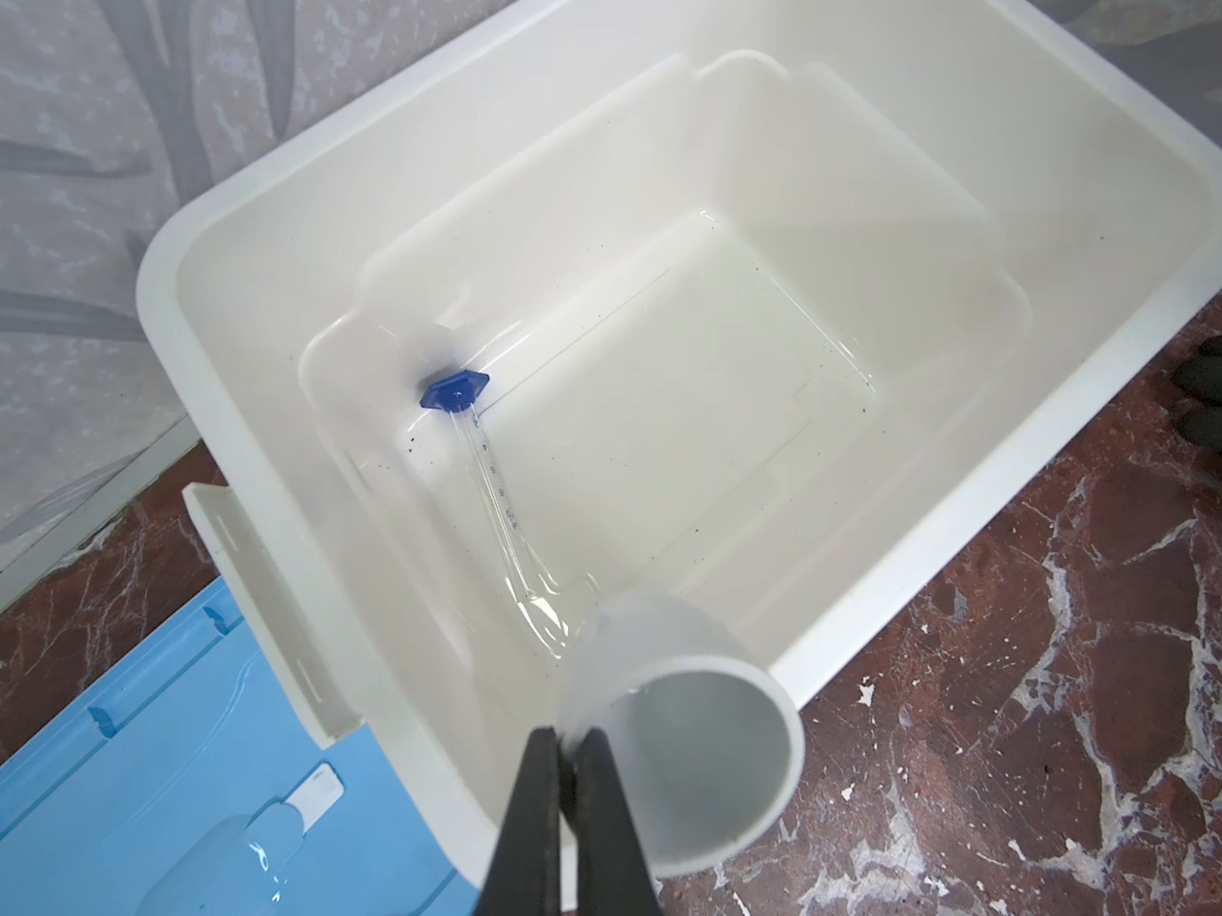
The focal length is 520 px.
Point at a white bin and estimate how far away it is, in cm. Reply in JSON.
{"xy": [807, 249], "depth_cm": 32.9}
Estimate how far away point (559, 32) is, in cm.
21.2
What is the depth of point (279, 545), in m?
0.15
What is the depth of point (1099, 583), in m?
0.31
